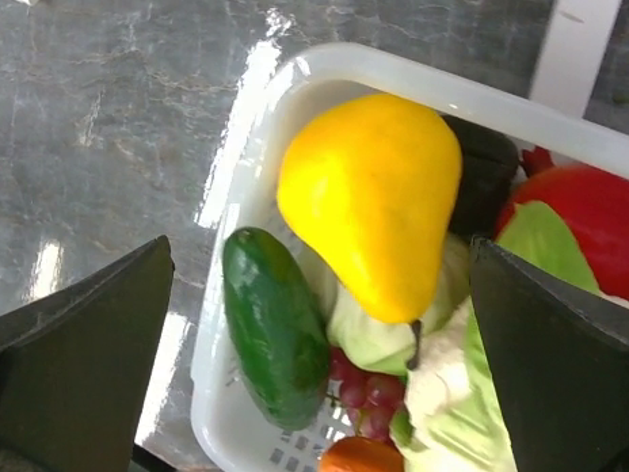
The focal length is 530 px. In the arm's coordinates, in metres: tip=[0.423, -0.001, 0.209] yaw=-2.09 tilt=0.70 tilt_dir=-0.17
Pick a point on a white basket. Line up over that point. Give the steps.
White basket: at (271, 460)
Spot straight below the gripper: (355, 213)
Gap right in the image: about -0.065 m
Gap up in the image: about -0.177 m
Image right, in the arm's axes = (cos(yaw), sin(yaw)) = (cos(-2.09), sin(-2.09)) = (-0.496, -0.868)
Image up, in the arm's axes = (-sin(yaw), cos(yaw)) = (0.868, -0.496)
Move = gap right * image right + gap up * image up = -0.065 * (-0.496, -0.868) + (-0.177) * (0.868, -0.496) = (-0.121, 0.144) m
Target = tip + move = (0.423, -0.001) + (-0.121, 0.144) = (0.302, 0.143) m
Distance to move = sqrt((-0.121)^2 + 0.144^2) = 0.188 m
Lined up before moving (within 0.02 m)? 0.188 >= 0.02, so no
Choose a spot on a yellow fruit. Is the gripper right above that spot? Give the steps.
Yellow fruit: at (372, 168)
Spot straight below the gripper: (355, 213)
Gap right in the image: about 0.005 m
Gap up in the image: about 0.016 m
Image right, in the arm's axes = (cos(yaw), sin(yaw)) = (cos(-2.09), sin(-2.09)) = (-0.496, -0.868)
Image up, in the arm's axes = (-sin(yaw), cos(yaw)) = (0.868, -0.496)
Move = gap right * image right + gap up * image up = 0.005 * (-0.496, -0.868) + 0.016 * (0.868, -0.496) = (0.011, -0.012) m
Target = tip + move = (0.423, -0.001) + (0.011, -0.012) = (0.434, -0.013) m
Distance to move = sqrt(0.011^2 + (-0.012)^2) = 0.016 m
Lined up (within 0.02 m)? 0.016 < 0.02, so yes
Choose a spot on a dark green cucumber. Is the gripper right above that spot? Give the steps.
Dark green cucumber: at (271, 309)
Spot straight below the gripper: (355, 213)
Gap right in the image: about -0.038 m
Gap up in the image: about -0.048 m
Image right, in the arm's axes = (cos(yaw), sin(yaw)) = (cos(-2.09), sin(-2.09)) = (-0.496, -0.868)
Image up, in the arm's axes = (-sin(yaw), cos(yaw)) = (0.868, -0.496)
Move = gap right * image right + gap up * image up = -0.038 * (-0.496, -0.868) + (-0.048) * (0.868, -0.496) = (-0.023, 0.057) m
Target = tip + move = (0.423, -0.001) + (-0.023, 0.057) = (0.400, 0.056) m
Distance to move = sqrt((-0.023)^2 + 0.057^2) = 0.061 m
Lined up (within 0.02 m)? 0.061 >= 0.02, so no
